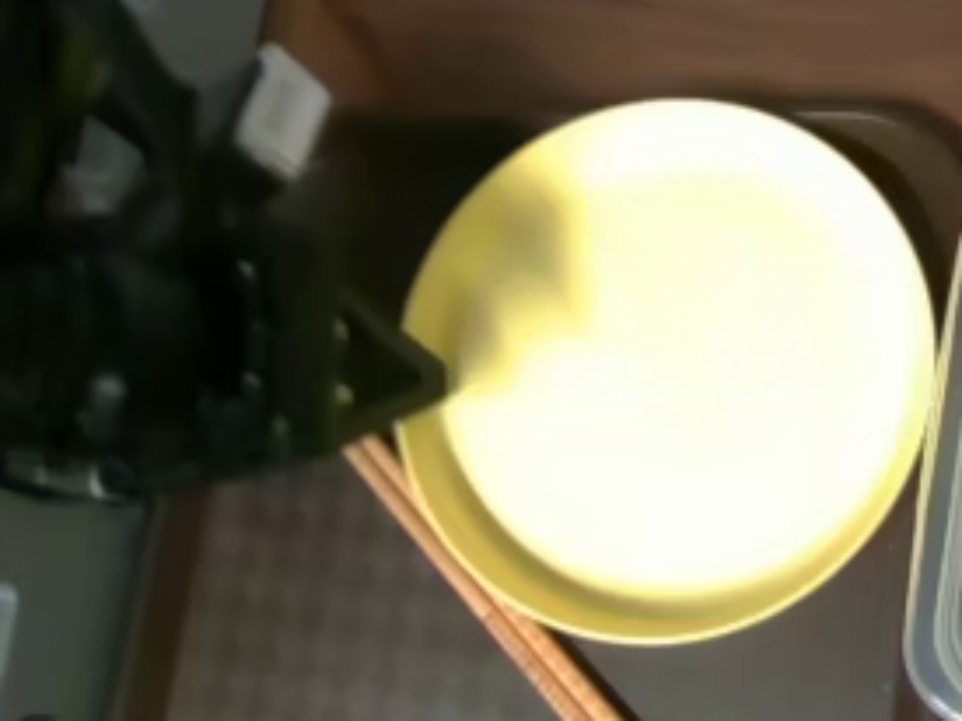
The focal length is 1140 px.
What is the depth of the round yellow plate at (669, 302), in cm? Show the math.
True size ≈ 18.5 cm
Edges: (666, 103), (666, 642)
Apparent size = 642 - 103 = 539 px
Distance = focal length * true size / apparent size = 1140 * 18.5 / 539 = 39.1 cm
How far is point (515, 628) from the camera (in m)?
0.393
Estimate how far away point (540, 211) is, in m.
0.416
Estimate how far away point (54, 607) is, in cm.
41.3
